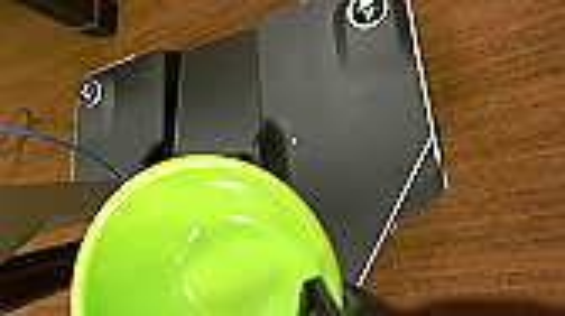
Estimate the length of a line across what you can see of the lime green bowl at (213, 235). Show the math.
Real size ≈ 11.3 cm
Edge pixels: (85, 235), (327, 235)
Size in pixels = 327 - 85 = 242 px
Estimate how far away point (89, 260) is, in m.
0.14
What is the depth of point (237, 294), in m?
0.16
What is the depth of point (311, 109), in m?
0.44
